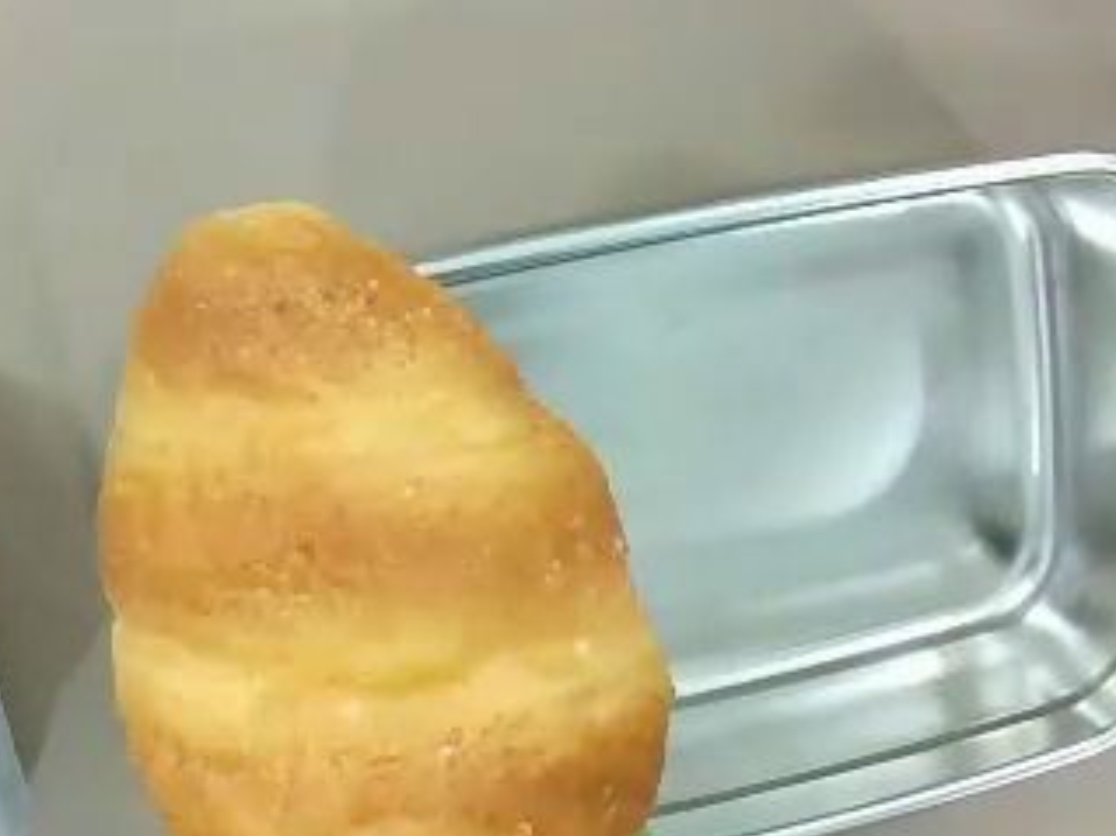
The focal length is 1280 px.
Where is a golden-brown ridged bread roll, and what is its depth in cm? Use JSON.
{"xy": [372, 704], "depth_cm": 9.9}
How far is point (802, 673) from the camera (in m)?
0.283
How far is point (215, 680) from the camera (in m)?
0.102
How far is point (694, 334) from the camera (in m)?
0.264
